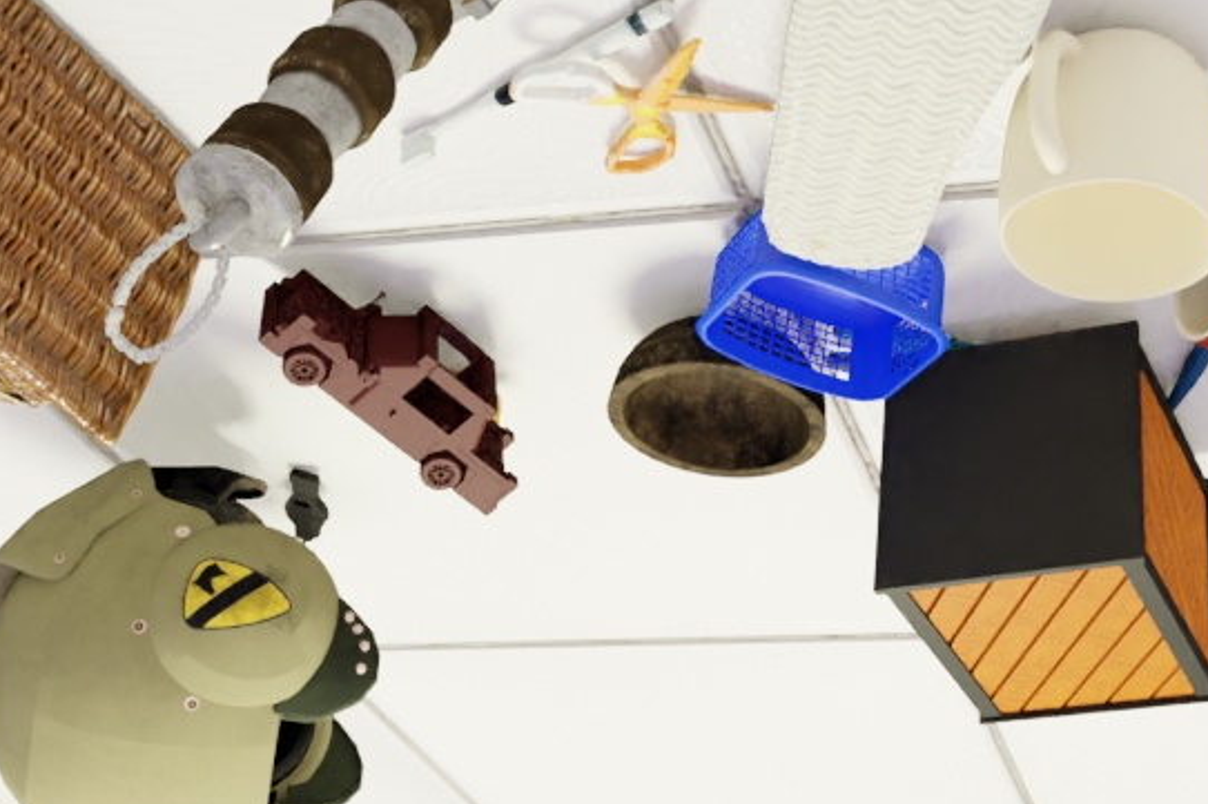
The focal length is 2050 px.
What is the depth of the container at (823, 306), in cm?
105.1
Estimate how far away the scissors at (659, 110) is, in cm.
96.4
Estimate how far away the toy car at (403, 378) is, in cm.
114.0
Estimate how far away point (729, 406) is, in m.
1.104
